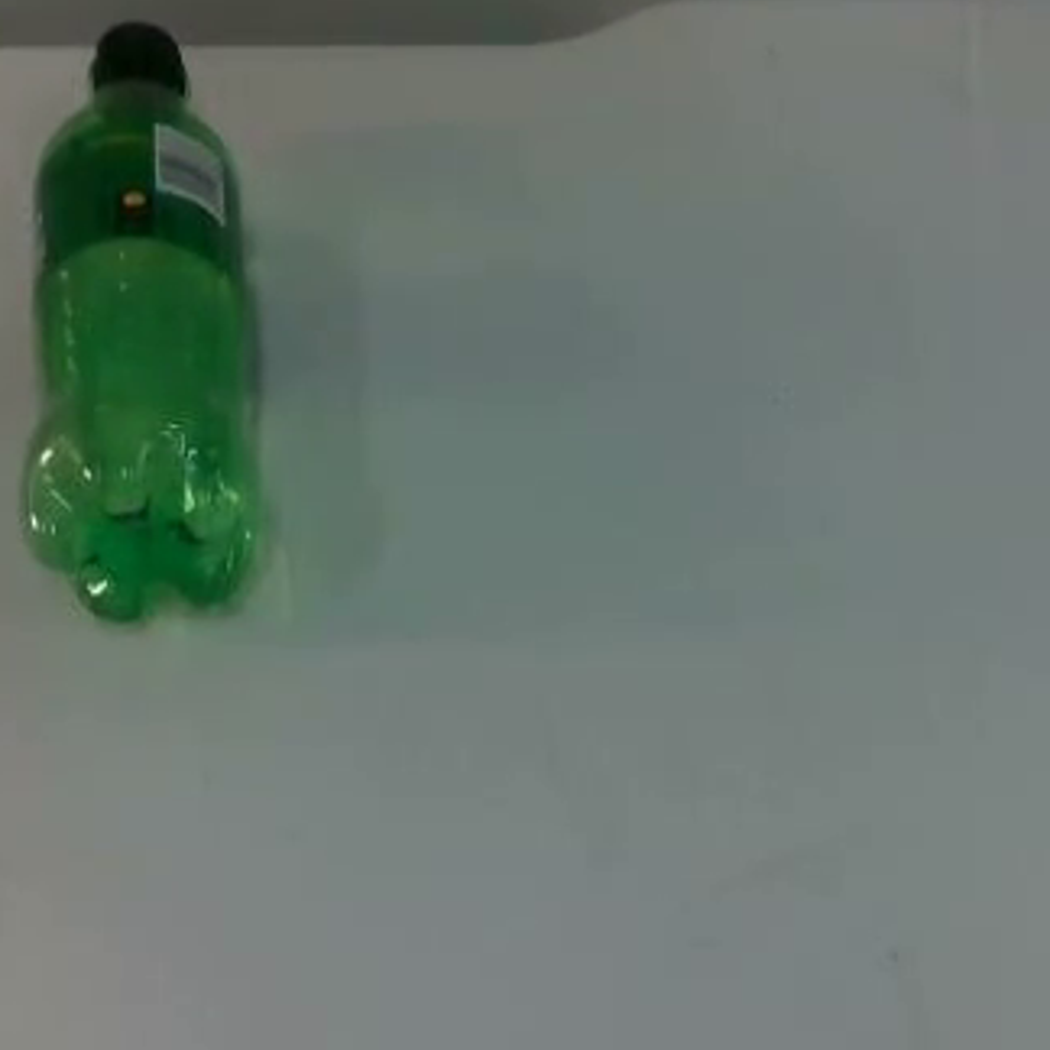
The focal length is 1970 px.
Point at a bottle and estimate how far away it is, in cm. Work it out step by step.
Location: (144, 497)
Endpoints: (37, 322), (254, 322)
Span in the image = 254 - 37 = 217 px
Physical span ≈ 6.2 cm
Distance = focal length × physical span / span in the image = 1970 × 6.2 / 217 = 56.3 cm
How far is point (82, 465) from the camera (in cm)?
51.4
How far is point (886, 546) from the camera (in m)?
0.555
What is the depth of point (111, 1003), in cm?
46.8
